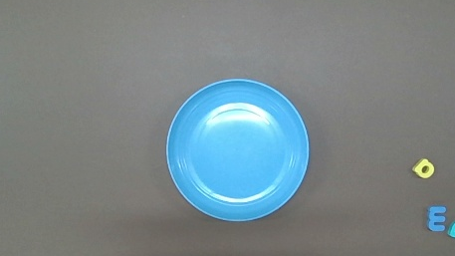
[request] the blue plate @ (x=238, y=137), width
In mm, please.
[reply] 197 millimeters
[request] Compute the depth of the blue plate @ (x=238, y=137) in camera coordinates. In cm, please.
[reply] 55 centimeters
